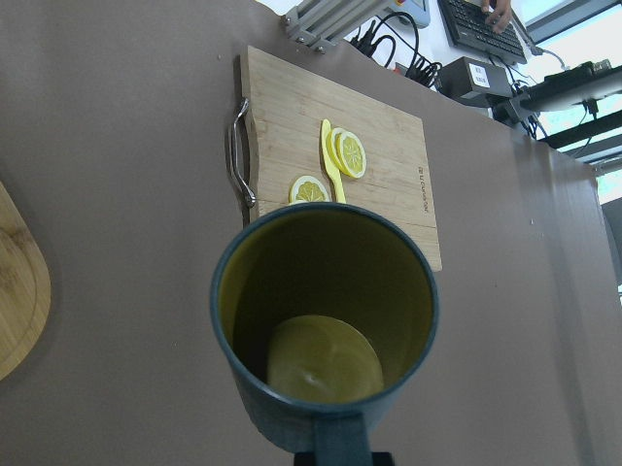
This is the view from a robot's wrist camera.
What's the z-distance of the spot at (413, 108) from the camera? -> 72.5 centimetres
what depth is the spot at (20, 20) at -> 35.0 centimetres
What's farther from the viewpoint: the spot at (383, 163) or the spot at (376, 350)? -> The spot at (383, 163)
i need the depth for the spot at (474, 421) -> 67.0 centimetres
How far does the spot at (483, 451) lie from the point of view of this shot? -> 67.1 centimetres
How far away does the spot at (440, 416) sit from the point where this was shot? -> 61.5 centimetres
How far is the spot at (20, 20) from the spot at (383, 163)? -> 42.2 centimetres
